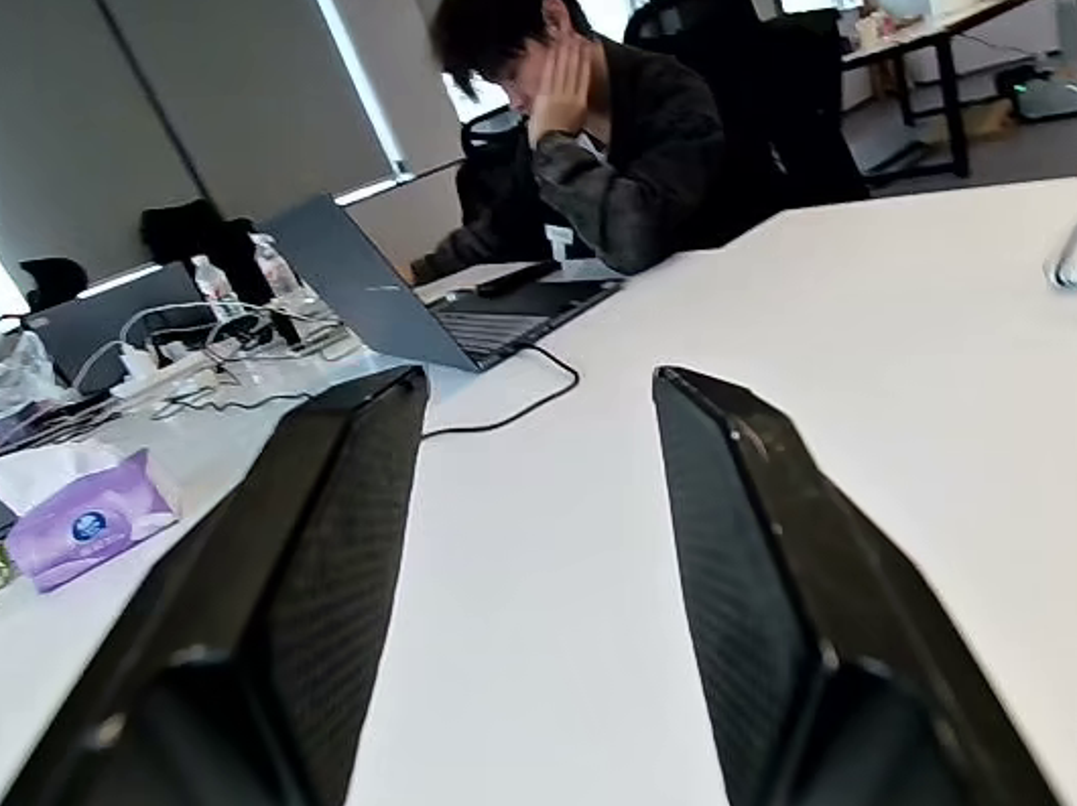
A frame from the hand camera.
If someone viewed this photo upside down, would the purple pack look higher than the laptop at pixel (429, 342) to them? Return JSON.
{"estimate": "yes"}
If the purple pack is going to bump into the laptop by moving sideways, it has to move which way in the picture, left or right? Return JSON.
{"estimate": "right"}
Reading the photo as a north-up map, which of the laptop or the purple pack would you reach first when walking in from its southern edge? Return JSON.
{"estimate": "the purple pack"}
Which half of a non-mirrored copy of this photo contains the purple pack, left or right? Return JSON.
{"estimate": "left"}
